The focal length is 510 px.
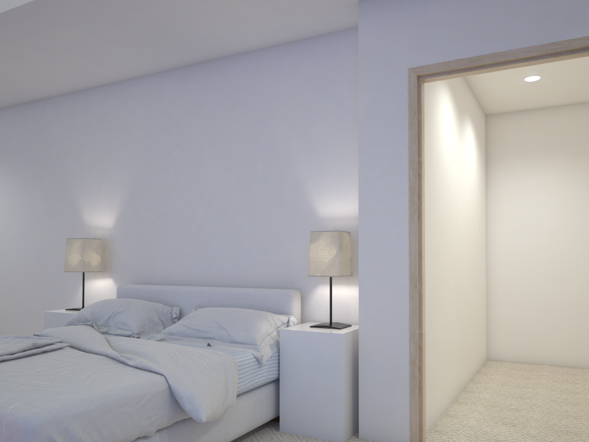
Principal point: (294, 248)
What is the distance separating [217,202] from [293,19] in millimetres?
1355

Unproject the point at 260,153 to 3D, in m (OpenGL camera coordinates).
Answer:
(-0.24, 0.67, -3.58)

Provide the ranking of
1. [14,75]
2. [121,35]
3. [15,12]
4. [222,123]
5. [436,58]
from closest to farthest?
[436,58] → [15,12] → [121,35] → [222,123] → [14,75]

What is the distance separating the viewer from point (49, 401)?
1.79 meters

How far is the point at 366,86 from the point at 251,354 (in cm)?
164

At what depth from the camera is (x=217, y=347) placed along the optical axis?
293 centimetres

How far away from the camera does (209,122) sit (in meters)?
3.80

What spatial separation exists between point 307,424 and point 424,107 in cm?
196

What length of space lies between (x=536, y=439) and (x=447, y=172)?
1.76 m

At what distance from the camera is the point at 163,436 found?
219 centimetres

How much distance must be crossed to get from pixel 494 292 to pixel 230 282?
9.52ft

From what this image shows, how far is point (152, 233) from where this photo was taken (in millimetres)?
4051

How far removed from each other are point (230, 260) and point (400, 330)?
4.67 ft

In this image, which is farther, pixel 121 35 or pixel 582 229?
pixel 582 229

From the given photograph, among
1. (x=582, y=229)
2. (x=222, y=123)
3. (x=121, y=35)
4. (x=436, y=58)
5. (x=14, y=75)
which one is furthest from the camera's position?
(x=582, y=229)

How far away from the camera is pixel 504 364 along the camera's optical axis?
496 cm

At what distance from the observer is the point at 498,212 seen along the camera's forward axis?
5.16m

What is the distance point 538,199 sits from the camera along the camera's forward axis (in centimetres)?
499

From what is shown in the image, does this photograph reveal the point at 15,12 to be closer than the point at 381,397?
No

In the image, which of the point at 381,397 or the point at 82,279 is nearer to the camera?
the point at 381,397

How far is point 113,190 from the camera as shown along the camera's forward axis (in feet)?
14.0

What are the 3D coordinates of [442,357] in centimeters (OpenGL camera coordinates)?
(97, -71, -334)

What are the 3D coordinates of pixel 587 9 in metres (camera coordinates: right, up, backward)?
(1.37, 1.12, -2.39)
